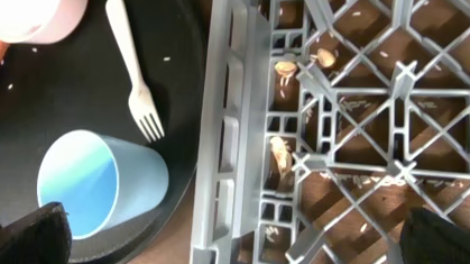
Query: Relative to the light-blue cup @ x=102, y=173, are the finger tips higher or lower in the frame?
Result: The finger tips are lower in the frame.
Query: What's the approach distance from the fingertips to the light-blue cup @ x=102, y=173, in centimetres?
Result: Approx. 17.8cm.
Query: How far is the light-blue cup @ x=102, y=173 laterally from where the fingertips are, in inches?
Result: Roughly 4.3in left.
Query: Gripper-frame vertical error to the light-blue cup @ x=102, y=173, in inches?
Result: Shift 4.7in down.
